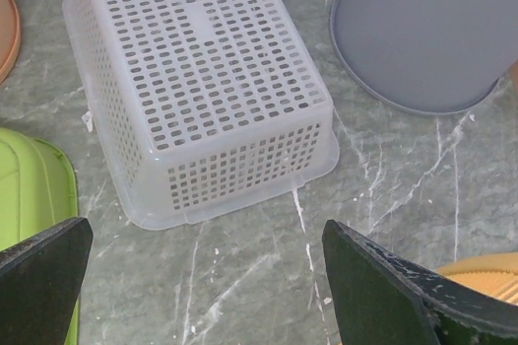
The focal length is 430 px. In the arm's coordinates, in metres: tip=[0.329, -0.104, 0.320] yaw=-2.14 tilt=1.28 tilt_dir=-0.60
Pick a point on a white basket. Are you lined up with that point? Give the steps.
White basket: pixel (210, 103)
Where the gripper would land if lowered straight down: (188, 308)
Offset right in the image ≈ 0.013 m
Offset up in the image ≈ 0.179 m
Image right, in the arm's axes = (cos(yaw), sin(yaw)) = (cos(-2.14), sin(-2.14)) = (-0.539, -0.842)
Image up, in the arm's axes = (-sin(yaw), cos(yaw)) = (0.842, -0.539)
Move = offset right * image right + offset up * image up = 0.013 * (-0.539, -0.842) + 0.179 * (0.842, -0.539) = (0.144, -0.107) m
Goal = tip + move = (0.329, -0.104) + (0.144, -0.107) = (0.473, -0.211) m
Distance to move = sqrt(0.144^2 + (-0.107)^2) = 0.179 m
Lined up (within 0.02 m)? 0.179 >= 0.02, so no
